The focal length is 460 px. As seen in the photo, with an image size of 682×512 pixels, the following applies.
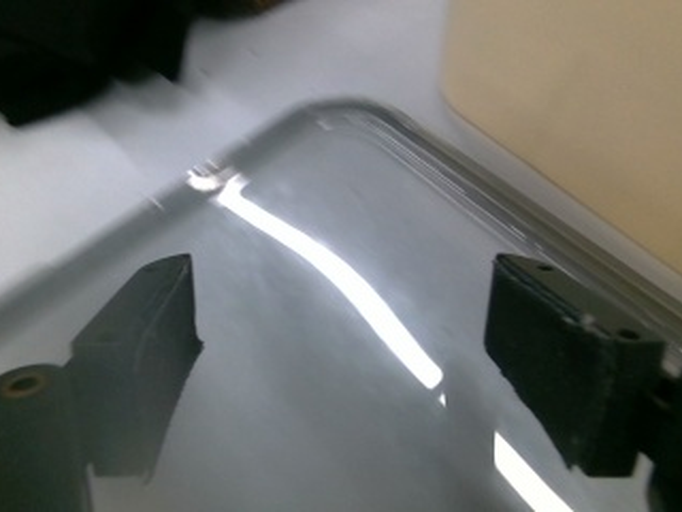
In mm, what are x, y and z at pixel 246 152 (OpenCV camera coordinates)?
(-35, -38, 166)

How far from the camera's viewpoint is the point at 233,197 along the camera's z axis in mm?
156

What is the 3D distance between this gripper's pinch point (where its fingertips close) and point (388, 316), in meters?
0.030

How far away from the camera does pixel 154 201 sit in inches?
6.12

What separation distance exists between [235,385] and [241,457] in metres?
0.019

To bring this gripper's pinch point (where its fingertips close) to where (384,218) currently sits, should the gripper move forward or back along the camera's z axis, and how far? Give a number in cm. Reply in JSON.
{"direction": "forward", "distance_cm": 3.9}

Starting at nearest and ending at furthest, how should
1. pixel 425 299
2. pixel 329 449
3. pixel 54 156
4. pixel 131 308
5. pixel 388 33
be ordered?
1. pixel 131 308
2. pixel 329 449
3. pixel 425 299
4. pixel 54 156
5. pixel 388 33

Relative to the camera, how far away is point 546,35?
0.423 feet

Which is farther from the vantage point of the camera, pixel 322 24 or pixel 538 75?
pixel 322 24

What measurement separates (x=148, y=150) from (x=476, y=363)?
13.4cm

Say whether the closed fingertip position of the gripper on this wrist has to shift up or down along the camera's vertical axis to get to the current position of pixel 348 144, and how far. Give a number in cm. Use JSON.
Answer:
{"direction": "up", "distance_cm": 4.7}

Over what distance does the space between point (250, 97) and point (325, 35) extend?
0.154 ft

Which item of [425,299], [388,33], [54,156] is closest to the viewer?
[425,299]

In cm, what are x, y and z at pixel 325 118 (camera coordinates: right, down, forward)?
(-0.6, -5.2, 17.4)

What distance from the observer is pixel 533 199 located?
0.507 feet

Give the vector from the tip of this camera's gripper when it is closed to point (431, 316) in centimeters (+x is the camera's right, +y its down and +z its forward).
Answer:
(2.7, 1.1, 2.3)

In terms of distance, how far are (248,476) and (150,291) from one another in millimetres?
61

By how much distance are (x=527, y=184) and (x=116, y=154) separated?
146mm

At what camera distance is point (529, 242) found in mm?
147

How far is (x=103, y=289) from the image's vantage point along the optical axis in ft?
0.452

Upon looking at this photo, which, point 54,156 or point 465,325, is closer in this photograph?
point 465,325

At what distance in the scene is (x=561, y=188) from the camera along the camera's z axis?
0.155 metres

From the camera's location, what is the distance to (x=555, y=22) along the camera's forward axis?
125 millimetres

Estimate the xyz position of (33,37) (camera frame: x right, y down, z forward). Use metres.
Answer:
(-0.113, -0.081, 0.160)

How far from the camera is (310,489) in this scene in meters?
0.113

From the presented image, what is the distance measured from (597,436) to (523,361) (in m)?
0.019

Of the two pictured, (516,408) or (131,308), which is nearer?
(131,308)
